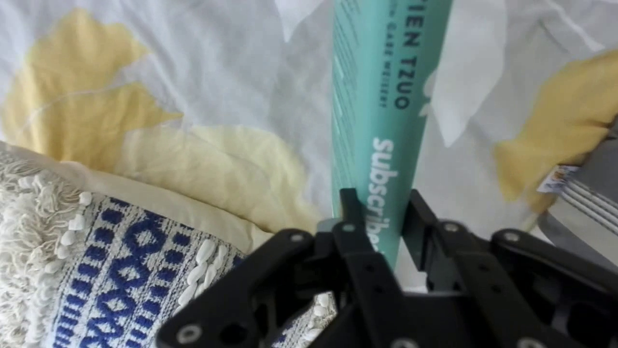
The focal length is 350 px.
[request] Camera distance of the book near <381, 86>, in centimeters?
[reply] ~11.3 cm.
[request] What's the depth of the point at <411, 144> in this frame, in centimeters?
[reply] ~12.6 cm.
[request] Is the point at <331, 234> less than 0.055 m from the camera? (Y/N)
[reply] N.
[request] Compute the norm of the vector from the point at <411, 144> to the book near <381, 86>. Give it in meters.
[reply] ~0.025 m.
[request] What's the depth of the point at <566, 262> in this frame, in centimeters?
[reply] ~10.5 cm.
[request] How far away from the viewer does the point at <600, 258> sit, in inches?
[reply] ~15.3 in.
